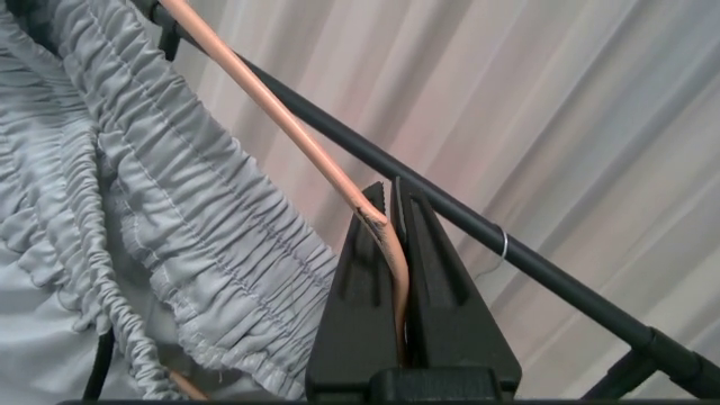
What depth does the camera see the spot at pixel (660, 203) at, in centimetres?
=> Close to 88.1 cm.
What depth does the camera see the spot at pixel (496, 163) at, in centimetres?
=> Close to 101.3 cm.
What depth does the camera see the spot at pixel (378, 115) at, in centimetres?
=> Close to 113.0 cm.
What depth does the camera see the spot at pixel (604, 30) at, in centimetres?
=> Close to 85.4 cm.
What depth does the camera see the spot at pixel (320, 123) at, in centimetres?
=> Close to 45.3 cm.
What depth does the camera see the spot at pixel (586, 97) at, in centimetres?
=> Close to 89.9 cm.
